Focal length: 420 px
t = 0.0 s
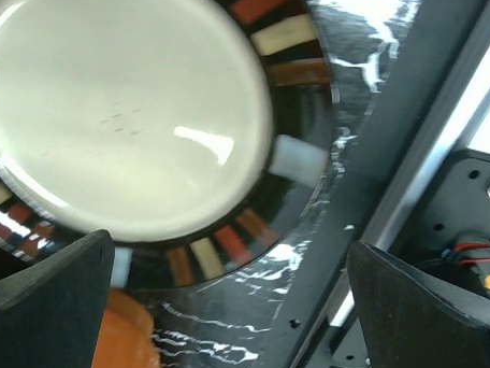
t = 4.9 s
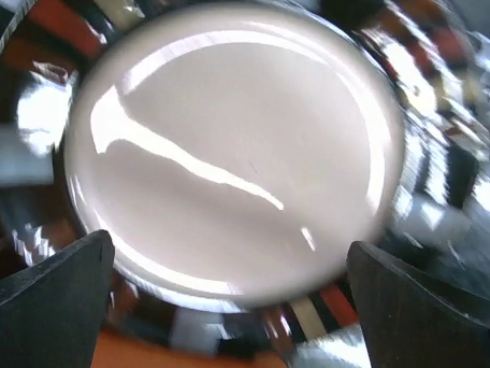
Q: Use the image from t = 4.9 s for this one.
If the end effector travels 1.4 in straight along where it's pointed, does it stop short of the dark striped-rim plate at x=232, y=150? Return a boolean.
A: True
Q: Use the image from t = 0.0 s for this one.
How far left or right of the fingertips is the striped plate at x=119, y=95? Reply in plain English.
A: 2.3 in to the left, roughly.
